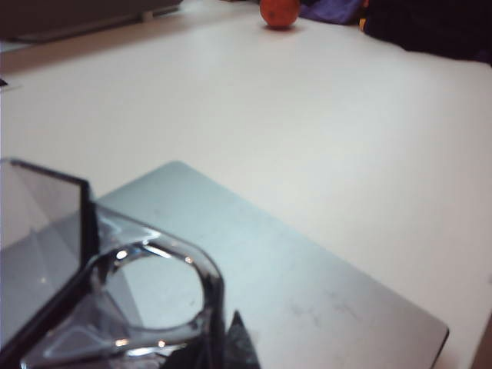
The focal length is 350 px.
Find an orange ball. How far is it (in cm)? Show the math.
Position in the image: (278, 11)
Opposite edges: (260, 14), (297, 14)
Apparent size = 297 - 260 = 37 px
Actual size: about 7.1 cm
Depth = focal length * actual size / apparent size = 350 * 7.1 / 37 = 67.2 cm
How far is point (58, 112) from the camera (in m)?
0.400
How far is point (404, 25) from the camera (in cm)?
60.4
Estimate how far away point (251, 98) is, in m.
0.443
